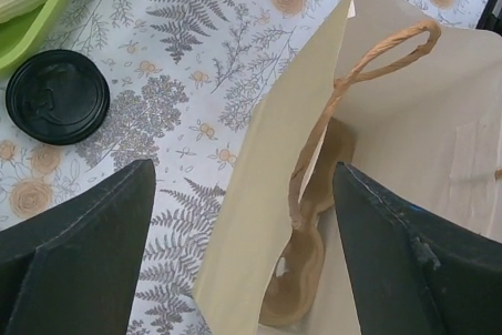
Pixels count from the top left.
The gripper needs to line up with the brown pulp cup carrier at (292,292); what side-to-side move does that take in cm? right: 4.3 centimetres
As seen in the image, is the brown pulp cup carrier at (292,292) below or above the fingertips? below
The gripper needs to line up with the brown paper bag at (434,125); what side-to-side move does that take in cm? right: 13.5 centimetres
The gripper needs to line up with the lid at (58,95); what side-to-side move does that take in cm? left: 18.7 centimetres
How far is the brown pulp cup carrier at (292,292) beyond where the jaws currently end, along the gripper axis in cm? 5.4 centimetres
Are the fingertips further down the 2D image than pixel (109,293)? no
